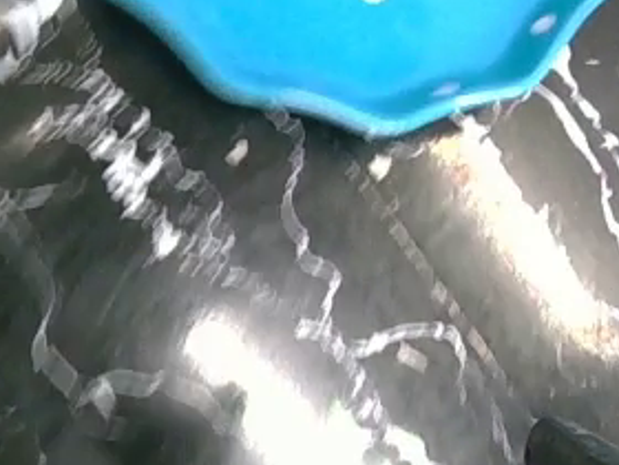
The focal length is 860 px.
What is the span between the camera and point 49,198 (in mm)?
265

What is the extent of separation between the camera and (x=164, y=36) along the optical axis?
262 millimetres

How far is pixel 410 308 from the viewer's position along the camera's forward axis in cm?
29.1

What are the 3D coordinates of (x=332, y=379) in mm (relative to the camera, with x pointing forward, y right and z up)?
(281, 8, -49)

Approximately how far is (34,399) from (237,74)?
11.6 cm

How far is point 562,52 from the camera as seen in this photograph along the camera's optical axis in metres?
0.321

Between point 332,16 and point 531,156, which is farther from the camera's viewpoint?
point 531,156

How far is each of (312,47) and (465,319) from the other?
104 millimetres

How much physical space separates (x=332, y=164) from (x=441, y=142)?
0.040 m

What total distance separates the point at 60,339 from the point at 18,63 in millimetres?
85

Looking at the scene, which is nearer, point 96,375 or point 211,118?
point 96,375

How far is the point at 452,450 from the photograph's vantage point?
0.945 feet

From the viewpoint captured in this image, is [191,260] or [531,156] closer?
[191,260]

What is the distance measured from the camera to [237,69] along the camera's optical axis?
268 millimetres

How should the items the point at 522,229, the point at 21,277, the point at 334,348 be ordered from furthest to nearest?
the point at 522,229
the point at 334,348
the point at 21,277

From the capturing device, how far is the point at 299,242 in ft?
0.933

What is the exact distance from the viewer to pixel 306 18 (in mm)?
285

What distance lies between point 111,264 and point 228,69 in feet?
0.227

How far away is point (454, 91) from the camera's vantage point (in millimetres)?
282

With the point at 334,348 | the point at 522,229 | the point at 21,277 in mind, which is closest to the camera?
the point at 21,277

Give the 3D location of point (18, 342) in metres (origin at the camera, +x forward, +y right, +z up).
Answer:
(0.257, -0.088, -0.033)

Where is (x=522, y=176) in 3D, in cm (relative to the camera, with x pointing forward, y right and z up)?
(30.9, 7.5, 1.9)

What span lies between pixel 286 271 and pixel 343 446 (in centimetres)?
6.0
